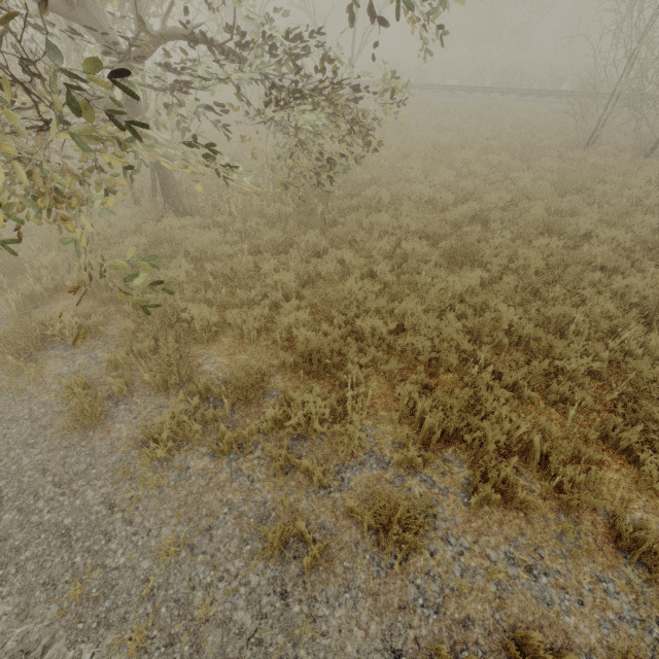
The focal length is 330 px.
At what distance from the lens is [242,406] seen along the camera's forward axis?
4344 millimetres

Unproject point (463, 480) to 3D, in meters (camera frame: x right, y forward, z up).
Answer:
(1.49, 3.66, -1.68)

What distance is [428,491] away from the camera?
3553 mm

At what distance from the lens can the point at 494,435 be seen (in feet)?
12.2

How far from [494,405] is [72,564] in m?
4.71

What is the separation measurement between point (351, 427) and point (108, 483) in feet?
8.94

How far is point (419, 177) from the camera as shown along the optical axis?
10148mm

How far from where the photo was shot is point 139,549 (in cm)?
315

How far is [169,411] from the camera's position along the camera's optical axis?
3619 millimetres

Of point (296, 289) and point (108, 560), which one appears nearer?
point (108, 560)

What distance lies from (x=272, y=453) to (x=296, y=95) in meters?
5.83

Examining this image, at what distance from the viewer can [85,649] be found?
2641 mm

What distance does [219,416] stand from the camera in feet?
13.6

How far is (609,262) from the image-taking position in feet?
22.5

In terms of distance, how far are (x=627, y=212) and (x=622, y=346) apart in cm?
549

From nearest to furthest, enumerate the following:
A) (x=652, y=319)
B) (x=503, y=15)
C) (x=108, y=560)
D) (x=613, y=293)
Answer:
(x=108, y=560), (x=652, y=319), (x=613, y=293), (x=503, y=15)

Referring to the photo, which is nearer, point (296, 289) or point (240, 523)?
point (240, 523)

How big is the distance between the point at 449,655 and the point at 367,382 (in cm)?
294

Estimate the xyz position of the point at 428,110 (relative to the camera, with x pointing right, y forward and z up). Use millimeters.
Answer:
(5494, 18219, 12098)

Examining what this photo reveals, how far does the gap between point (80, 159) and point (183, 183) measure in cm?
689

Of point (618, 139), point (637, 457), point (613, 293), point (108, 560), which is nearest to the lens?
point (108, 560)

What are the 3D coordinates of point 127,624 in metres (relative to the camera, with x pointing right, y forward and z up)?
(-1.69, 2.75, -2.46)

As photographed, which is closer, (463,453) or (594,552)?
(594,552)
